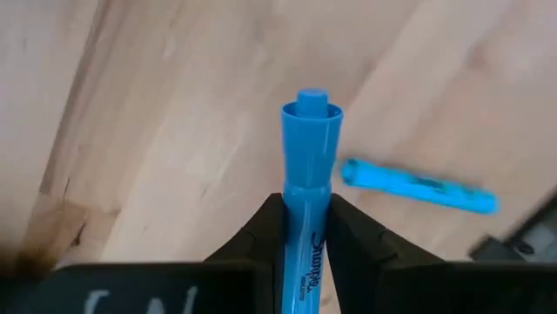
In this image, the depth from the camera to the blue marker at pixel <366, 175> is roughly 17.9 centimeters.
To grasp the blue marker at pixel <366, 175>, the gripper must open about 1.6 centimeters.
